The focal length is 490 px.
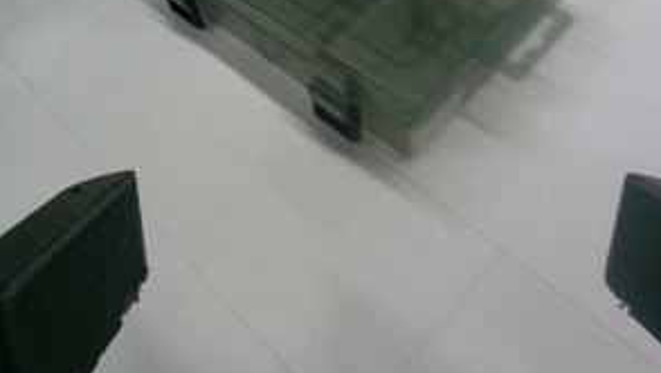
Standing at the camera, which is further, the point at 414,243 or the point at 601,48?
the point at 601,48

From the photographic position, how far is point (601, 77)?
0.756 feet

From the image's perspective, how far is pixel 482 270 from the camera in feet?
0.66

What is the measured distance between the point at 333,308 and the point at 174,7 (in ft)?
0.64

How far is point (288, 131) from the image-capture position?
24.1 centimetres

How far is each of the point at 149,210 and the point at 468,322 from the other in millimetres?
151

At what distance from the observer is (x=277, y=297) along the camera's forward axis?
207 millimetres

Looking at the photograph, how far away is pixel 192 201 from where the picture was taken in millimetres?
232

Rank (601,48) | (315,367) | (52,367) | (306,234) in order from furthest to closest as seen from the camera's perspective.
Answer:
1. (601,48)
2. (306,234)
3. (315,367)
4. (52,367)

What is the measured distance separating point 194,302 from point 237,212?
43 mm

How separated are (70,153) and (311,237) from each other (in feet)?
0.45

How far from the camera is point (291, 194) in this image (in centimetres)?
22.6

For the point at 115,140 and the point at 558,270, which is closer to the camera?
the point at 558,270

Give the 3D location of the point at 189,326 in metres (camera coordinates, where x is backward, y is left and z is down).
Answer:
(-0.207, 0.059, 0.059)

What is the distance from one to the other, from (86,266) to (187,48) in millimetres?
223

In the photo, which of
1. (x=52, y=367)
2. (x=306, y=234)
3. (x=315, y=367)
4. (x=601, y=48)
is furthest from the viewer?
(x=601, y=48)

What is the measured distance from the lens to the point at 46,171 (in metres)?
0.25

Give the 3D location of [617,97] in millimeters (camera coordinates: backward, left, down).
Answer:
(-225, -133, -41)

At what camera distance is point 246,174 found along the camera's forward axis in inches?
9.20

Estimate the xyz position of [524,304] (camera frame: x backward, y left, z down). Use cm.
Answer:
(-19.2, -7.6, 4.6)

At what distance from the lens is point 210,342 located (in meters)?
0.20

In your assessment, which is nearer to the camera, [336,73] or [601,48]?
[336,73]

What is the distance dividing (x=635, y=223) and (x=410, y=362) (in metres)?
0.12
